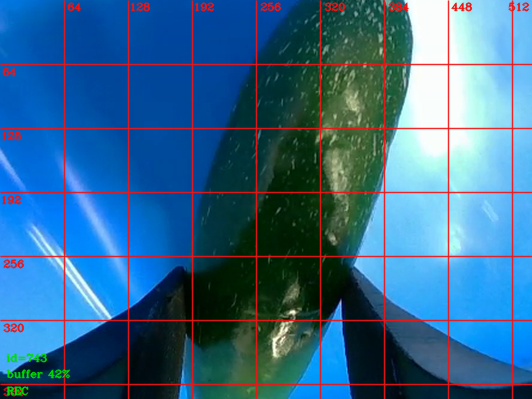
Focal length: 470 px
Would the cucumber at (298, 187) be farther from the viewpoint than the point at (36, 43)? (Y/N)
N.
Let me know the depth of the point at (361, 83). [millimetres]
About 108 mm.
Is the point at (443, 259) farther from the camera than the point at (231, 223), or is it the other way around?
The point at (443, 259).
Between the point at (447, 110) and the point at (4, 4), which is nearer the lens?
The point at (4, 4).
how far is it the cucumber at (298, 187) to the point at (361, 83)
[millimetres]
About 28 mm.
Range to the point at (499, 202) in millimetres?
About 181 mm.
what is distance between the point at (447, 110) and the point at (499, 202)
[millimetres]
About 49 mm.
